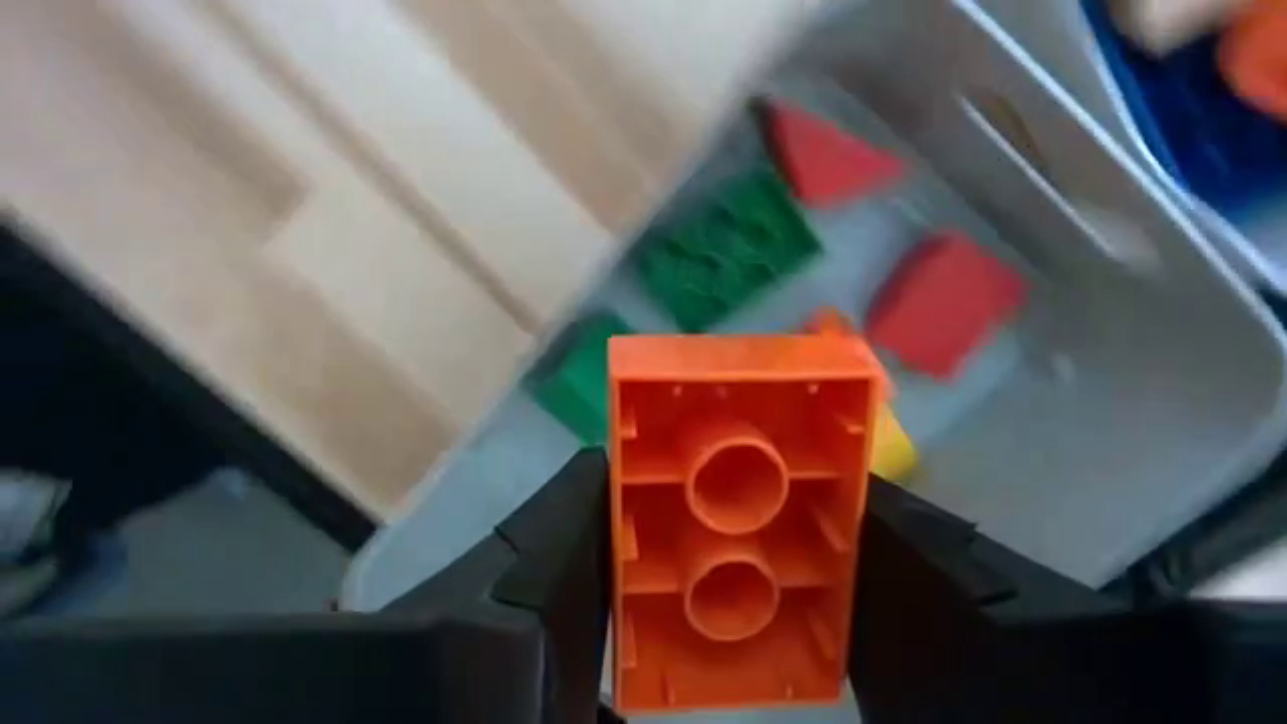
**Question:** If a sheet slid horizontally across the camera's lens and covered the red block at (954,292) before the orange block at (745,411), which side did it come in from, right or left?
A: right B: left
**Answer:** A

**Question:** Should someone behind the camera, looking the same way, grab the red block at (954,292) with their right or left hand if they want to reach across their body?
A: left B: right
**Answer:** A

